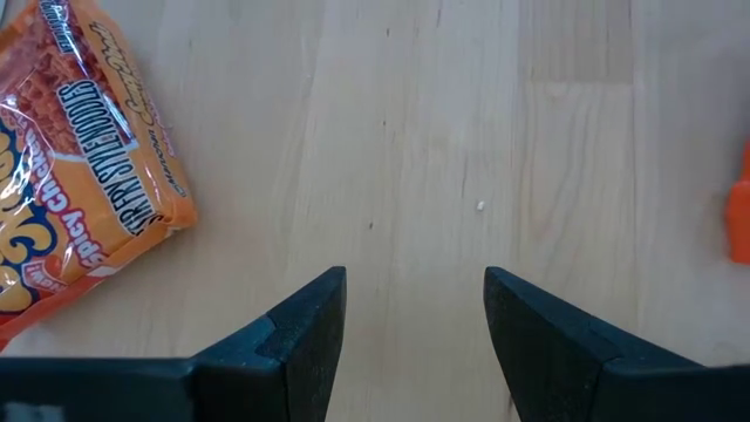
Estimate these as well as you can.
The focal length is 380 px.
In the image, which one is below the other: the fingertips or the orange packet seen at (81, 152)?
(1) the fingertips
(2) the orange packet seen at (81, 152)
1
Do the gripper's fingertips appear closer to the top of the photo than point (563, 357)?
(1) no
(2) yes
2
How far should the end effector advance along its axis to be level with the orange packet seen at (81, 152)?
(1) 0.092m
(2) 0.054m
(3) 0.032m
2
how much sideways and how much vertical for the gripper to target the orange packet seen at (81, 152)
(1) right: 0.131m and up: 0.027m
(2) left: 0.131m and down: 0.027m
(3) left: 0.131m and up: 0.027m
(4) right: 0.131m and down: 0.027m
3
